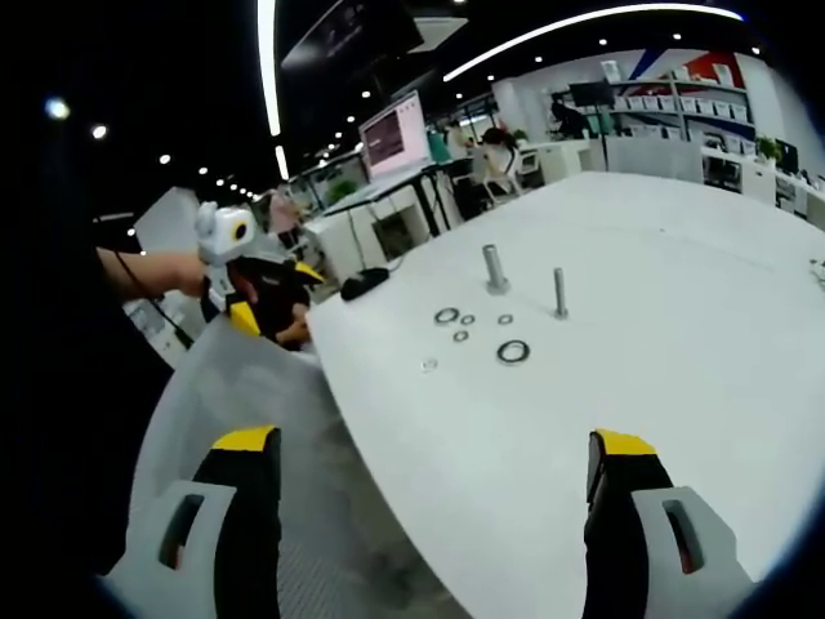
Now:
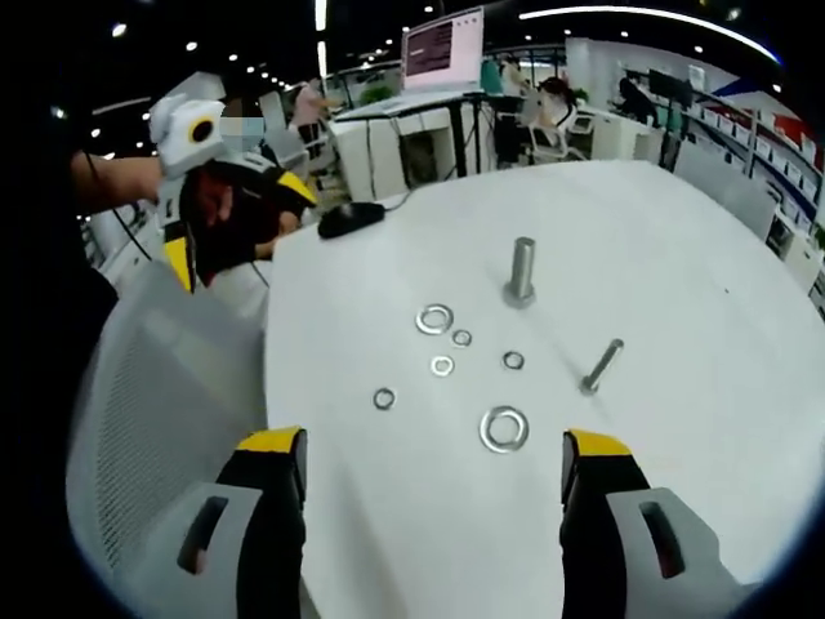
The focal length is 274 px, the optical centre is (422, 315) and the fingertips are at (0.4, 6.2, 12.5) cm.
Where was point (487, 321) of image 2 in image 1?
[482, 305]
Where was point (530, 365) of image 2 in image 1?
[517, 318]
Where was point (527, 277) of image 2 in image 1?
[500, 272]
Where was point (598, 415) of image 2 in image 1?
[573, 328]
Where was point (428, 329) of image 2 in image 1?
[444, 323]
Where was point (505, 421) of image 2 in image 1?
[511, 348]
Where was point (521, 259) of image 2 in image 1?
[491, 260]
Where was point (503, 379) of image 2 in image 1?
[502, 330]
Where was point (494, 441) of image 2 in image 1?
[508, 360]
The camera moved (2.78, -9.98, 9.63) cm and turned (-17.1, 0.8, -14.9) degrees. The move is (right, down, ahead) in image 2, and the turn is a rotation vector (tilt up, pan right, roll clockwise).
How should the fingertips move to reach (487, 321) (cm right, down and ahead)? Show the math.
In image 1: (482, 305)
Lens distortion: small
Without the rotation = (482, 305) rotated by (17.1, -0.8, 14.9) degrees = (492, 237)
Disparity in y = 237 - 321 = -84 px
Pixels from centre = 237 - 315 = -78 px
Depth = (focal length * move down - pixels from centre * move ahead) / disparity = (274 * (-9.98) - (-78) * 9.63) / (-84) = (-2734.52 - (-751.14)) / (-84) = -1983.38 / (-84) = 23.6 cm
Right of the camera = (x - centre x) * depth / focal length = (487 - 422) * 23.6 / 274 = 5.6 cm
Down from the camera = (y - centre y) * depth / focal length = (321 - 315) * 23.6 / 274 = 0.5 cm
From the fingertips = (right, down, depth) - fingertips = (5.6, 0.5, 23.6) - (0.4, 6.2, 12.5) = (5.2, -5.7, 11.1) cm
Would the fingertips close on that exact spot? no
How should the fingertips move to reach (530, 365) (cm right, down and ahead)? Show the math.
In image 1: (517, 318)
Lens distortion: small
Without the rotation = (517, 318) rotated by (17.1, -0.8, 14.9) degrees = (522, 260)
Disparity in y = 260 - 365 = -105 px
Pixels from centre = 260 - 315 = -55 px
Depth = (focal length * move down - pixels from centre * move ahead) / disparity = (274 * (-9.98) - (-55) * 9.63) / (-105) = (-2734.52 - (-529.65)) / (-105) = -2204.87 / (-105) = 21.0 cm
Right of the camera ≈ 8.8 cm
Down from the camera ≈ 4.1 cm
From the fingertips = (right, down, depth) - fingertips = (8.8, 4.1, 21.0) - (0.4, 6.2, 12.5) = (8.4, -2.1, 8.5) cm
Would the fingertips close on that exact spot? no
